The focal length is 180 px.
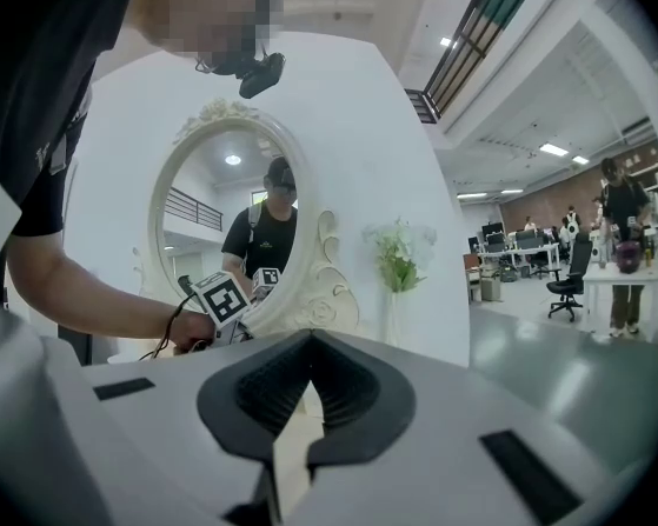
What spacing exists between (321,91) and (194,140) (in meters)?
0.453

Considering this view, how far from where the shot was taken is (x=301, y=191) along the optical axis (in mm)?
398

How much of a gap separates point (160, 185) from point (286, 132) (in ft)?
1.428

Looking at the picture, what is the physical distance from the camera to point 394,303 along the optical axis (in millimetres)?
388

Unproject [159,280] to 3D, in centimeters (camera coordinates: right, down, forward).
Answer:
(-48.5, 6.4, 39.0)

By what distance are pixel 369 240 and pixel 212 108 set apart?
61.0 centimetres

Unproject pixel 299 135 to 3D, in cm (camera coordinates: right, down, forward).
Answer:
(-7.6, -34.4, 40.8)

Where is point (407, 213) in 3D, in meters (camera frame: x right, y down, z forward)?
(0.210, -0.127, 0.441)

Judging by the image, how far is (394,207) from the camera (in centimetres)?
43.6

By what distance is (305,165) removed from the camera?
39.5 centimetres

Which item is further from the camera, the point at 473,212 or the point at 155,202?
the point at 473,212

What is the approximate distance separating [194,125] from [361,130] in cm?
52.8

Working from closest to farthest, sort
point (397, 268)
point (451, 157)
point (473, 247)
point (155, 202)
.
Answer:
point (397, 268)
point (155, 202)
point (451, 157)
point (473, 247)

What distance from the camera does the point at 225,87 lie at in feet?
1.321

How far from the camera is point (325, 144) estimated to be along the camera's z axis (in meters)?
0.418

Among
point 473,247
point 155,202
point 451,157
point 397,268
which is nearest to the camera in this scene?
point 397,268

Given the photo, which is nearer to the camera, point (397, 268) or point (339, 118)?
point (397, 268)

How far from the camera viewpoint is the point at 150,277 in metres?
0.379

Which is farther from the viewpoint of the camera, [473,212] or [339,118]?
[473,212]

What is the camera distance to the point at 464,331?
463 millimetres

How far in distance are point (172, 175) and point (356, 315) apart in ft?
2.289

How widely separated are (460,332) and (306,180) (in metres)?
0.609

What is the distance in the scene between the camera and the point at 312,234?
39.3cm
